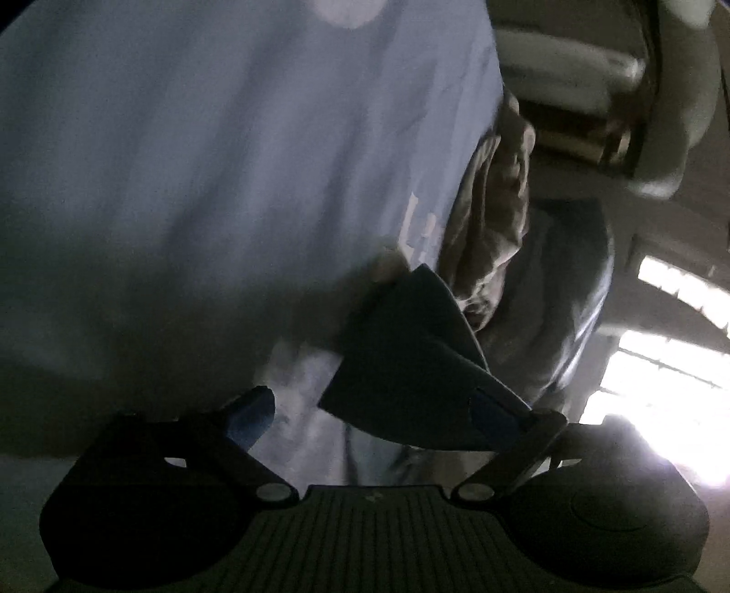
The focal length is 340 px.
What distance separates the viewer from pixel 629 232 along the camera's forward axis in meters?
1.058

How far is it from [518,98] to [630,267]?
0.769 m

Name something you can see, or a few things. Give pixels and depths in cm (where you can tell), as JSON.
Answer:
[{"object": "dark blue cloth", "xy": [411, 361]}, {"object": "grey-blue garment", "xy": [566, 292], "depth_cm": 68.8}, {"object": "crumpled beige garment", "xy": [488, 219], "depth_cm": 37.2}, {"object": "bright window", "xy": [662, 365]}]

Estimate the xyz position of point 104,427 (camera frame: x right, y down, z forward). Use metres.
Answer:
(-0.085, 0.036, 0.079)

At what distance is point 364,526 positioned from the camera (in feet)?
0.172

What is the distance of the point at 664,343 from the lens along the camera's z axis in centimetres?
107.1

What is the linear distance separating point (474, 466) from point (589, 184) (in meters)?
1.084

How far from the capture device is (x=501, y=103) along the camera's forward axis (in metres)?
0.444

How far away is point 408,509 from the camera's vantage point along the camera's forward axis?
0.186 ft

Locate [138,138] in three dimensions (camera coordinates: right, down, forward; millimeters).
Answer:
(-63, -47, 67)

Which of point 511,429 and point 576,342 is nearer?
point 511,429

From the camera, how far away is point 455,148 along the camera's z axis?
31.9 centimetres

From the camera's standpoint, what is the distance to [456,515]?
0.054 metres

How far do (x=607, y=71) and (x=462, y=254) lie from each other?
68.1 centimetres

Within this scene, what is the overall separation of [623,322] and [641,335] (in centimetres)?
11.5

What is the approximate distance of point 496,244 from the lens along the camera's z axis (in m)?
0.353

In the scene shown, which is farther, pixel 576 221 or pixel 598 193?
pixel 598 193

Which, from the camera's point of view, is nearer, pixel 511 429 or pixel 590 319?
pixel 511 429
